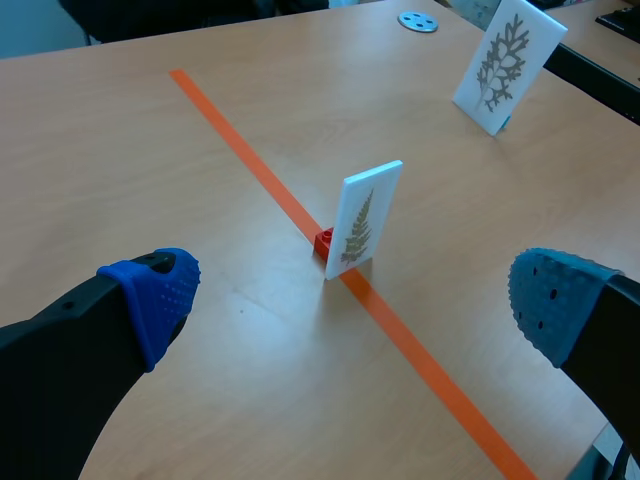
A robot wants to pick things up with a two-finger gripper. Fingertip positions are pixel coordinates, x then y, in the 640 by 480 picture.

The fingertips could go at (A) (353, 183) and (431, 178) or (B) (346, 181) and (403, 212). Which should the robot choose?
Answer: B

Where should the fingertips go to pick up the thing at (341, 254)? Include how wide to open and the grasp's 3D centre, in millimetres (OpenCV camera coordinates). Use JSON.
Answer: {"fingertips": [[322, 205], [407, 197]], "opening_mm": 71, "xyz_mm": [33, -36, 305]}

